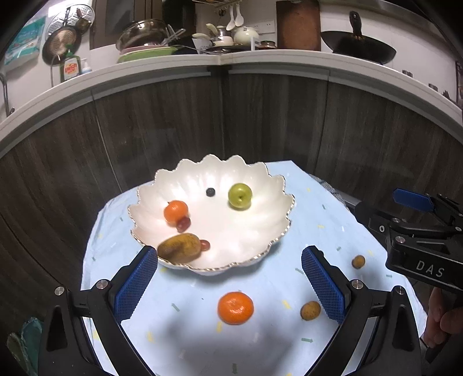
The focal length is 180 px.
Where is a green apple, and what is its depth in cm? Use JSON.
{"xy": [240, 193], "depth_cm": 33.1}
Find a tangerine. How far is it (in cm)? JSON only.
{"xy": [235, 307], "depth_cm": 18.2}
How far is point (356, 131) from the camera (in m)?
0.35
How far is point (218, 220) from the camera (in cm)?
33.5
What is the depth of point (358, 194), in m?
0.42
